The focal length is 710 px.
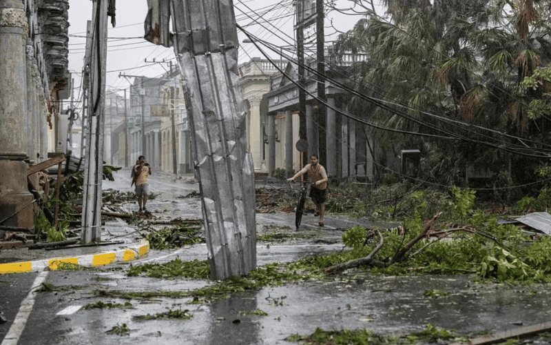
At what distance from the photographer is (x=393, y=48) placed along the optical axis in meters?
25.7

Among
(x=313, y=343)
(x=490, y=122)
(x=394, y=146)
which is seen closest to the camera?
(x=313, y=343)

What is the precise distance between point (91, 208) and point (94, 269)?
2.61 meters

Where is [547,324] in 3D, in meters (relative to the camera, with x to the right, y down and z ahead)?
(2.17, 1.21, 5.63)

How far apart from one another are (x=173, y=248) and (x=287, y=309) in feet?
22.7

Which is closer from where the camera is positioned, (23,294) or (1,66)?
(23,294)

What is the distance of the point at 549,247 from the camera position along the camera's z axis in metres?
8.73

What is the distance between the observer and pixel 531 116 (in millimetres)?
18625

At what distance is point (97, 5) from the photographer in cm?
1226

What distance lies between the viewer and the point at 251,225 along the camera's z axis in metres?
8.72

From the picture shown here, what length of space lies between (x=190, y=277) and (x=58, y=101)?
46.4 meters

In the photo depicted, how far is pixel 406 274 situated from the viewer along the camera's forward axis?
8.77m

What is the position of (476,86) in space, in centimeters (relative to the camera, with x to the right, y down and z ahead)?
(602, -256, 2116)

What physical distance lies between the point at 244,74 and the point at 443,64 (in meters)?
33.2

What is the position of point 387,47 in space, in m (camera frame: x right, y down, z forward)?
(4.15, -4.61, 26.28)

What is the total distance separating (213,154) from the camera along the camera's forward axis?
8.57 m

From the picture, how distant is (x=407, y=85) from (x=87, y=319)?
22.1 metres

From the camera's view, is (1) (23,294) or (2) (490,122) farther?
(2) (490,122)

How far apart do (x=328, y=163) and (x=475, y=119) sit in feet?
64.0

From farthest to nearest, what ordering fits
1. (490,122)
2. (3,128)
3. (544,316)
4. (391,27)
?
(391,27), (490,122), (3,128), (544,316)

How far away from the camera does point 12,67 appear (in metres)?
13.4

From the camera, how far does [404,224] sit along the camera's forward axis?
977cm
